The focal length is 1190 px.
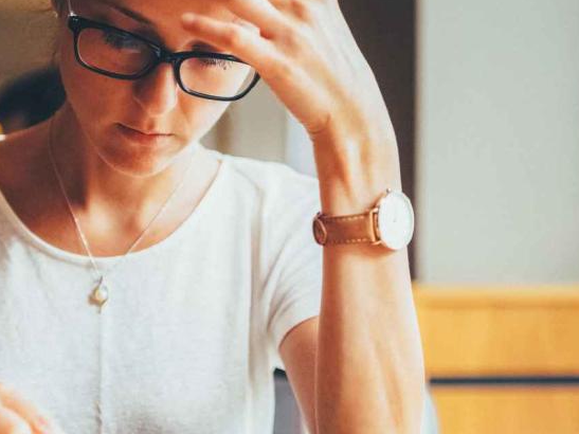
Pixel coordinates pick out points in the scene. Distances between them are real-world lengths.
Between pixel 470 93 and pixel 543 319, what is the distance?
2.03ft

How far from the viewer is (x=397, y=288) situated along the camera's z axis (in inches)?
40.8

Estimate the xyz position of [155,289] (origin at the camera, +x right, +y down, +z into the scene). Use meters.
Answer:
(-0.15, 0.08, 1.29)

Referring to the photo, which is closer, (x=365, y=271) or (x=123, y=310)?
(x=365, y=271)

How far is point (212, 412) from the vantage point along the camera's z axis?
127 cm

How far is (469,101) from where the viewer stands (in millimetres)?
3095

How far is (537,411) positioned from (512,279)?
0.37 m

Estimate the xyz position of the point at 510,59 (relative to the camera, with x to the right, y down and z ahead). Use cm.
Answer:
(58, -41, 310)

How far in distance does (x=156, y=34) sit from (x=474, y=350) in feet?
6.64

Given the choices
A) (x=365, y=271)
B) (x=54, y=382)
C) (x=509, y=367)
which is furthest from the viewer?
(x=509, y=367)

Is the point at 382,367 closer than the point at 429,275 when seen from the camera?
Yes

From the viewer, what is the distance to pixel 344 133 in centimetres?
101

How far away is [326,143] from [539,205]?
7.23ft

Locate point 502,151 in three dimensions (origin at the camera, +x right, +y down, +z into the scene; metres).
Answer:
(0.56, -0.17, 3.10)

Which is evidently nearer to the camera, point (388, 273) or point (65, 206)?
point (388, 273)

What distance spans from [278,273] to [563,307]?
1.80 meters

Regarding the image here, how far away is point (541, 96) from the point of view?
311 centimetres

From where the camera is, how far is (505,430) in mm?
2938

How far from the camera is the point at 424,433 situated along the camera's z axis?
2065 mm

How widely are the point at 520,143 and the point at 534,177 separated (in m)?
0.10

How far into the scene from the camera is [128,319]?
1278 millimetres

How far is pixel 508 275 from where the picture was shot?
3.14m

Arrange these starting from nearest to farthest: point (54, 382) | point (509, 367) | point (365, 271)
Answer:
1. point (365, 271)
2. point (54, 382)
3. point (509, 367)
